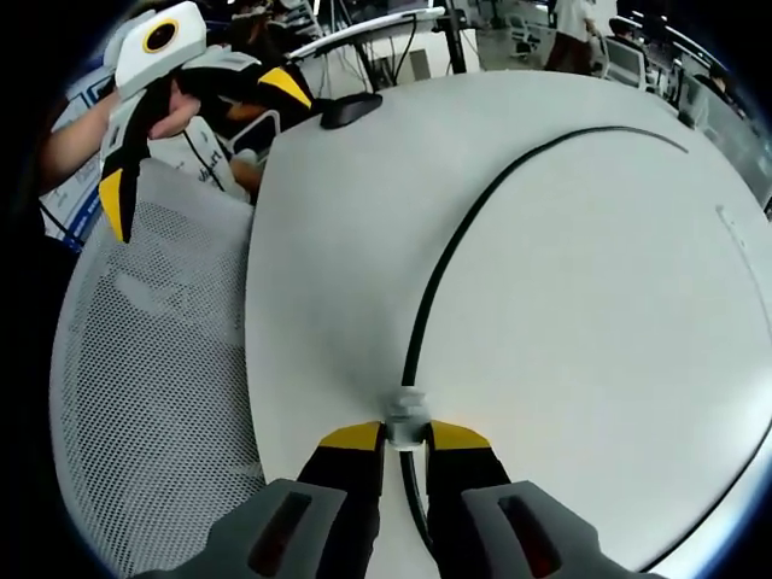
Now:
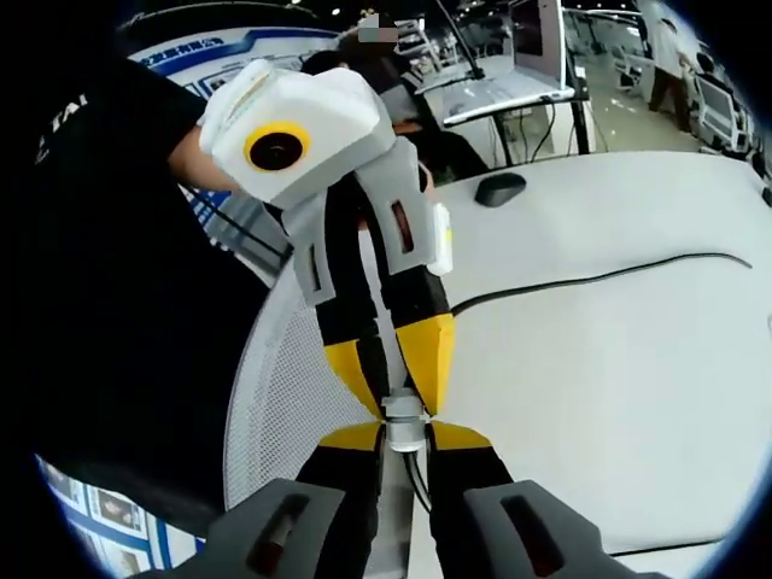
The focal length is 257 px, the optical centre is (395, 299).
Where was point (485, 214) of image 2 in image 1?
[332, 135]
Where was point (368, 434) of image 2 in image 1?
on the gripper
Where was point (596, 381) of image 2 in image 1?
[515, 285]
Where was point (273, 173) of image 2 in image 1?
moved
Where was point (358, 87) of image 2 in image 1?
moved
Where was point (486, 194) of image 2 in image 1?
[334, 114]
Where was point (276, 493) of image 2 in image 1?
on the gripper
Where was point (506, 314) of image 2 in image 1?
[349, 222]
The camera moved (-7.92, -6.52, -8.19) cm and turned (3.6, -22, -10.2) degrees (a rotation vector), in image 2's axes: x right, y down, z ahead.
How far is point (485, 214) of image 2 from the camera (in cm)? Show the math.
Match in image 1: (332, 135)
Lens distortion: too large to triangulate
Depth by eye ≈ 39.0 cm
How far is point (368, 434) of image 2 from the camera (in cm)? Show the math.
Match in image 1: it moves with the camera, so can't triangulate
Depth by eye ≈ 9.1 cm
